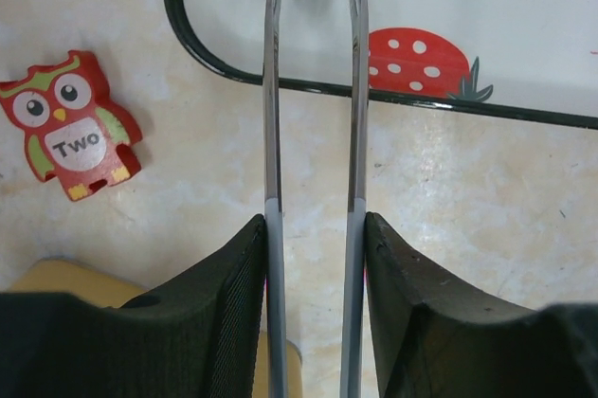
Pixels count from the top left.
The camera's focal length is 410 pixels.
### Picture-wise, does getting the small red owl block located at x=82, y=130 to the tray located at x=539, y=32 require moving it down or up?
Up.

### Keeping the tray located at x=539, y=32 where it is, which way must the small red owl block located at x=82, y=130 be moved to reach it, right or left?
Right.

